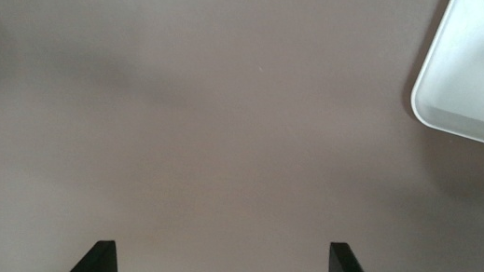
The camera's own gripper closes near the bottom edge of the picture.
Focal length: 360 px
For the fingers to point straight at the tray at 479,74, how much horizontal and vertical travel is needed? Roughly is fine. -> right 25 cm, up 10 cm
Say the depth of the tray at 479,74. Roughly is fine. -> approximately 37 cm
